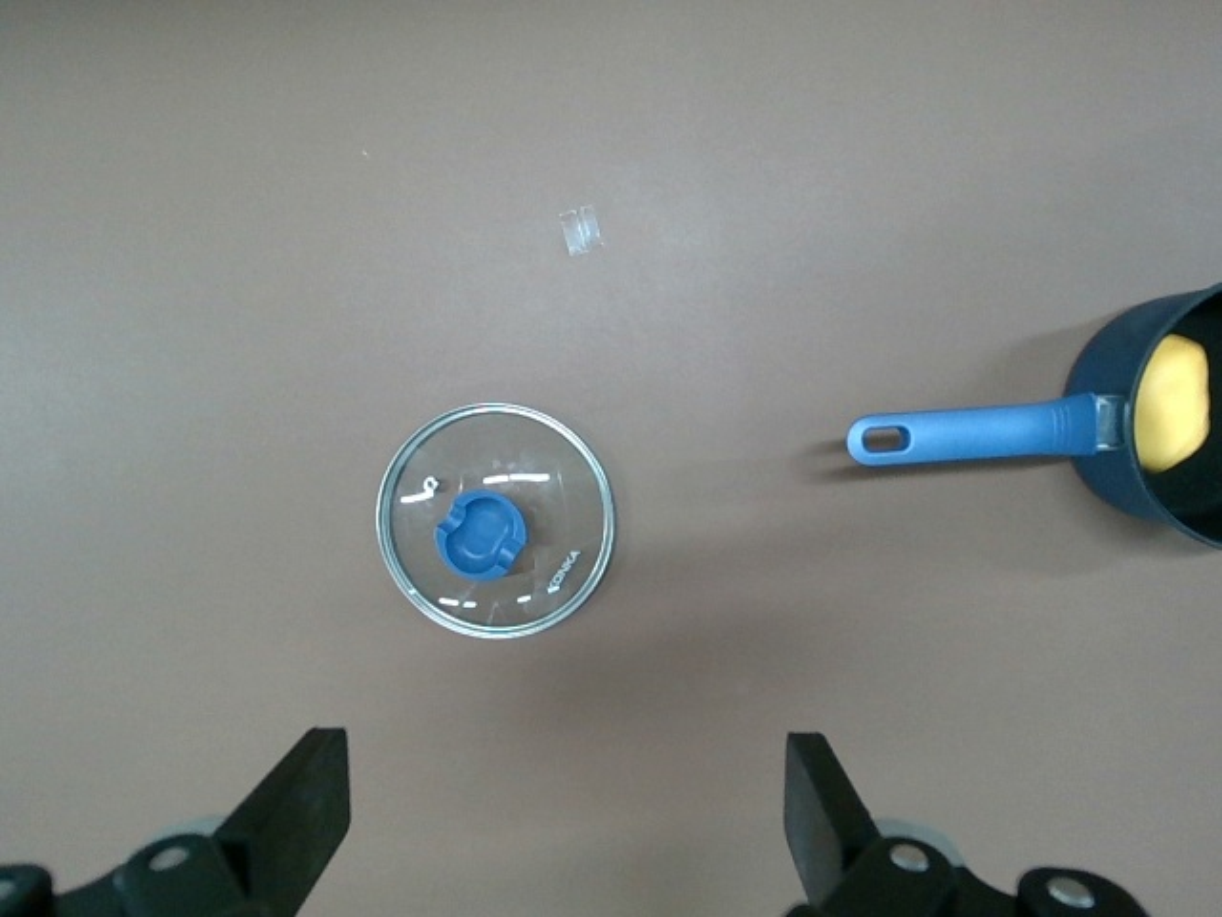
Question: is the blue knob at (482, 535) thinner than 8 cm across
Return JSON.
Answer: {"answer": true}

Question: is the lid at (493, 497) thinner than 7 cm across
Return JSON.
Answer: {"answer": false}

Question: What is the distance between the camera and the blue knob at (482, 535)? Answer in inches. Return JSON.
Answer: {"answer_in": 19.6}

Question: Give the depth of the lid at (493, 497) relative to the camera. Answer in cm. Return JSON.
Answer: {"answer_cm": 48.9}

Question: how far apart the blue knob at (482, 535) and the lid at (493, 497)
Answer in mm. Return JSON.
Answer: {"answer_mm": 30}

